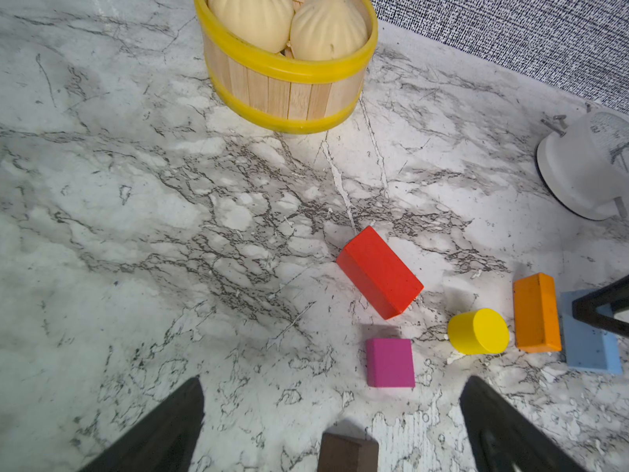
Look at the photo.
> how to center the jaws on the brown block @ 347,454? left or right, up or down, how much
In mm, please. No need to be exact. Format: JSON Positive means right and down.
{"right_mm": 11, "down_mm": 90}
> remaining gripper advance to the red brick @ 384,279, in mm? No need to be exact. Format: JSON
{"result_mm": 98}
> Figure out the distance from the fingertips to the narrow orange block @ 536,313. In mm, please. No need to be exact. Format: JSON
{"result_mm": 208}
> How far off is the brown block @ 347,454 from whoever took this picture, in mm? No need to be exact. Format: JSON
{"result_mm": 158}
> Could you work out how far sideways the hand has to go to line up with the red brick @ 384,279, in mm? No need to be exact. Format: JSON Positive means right.
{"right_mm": 40}
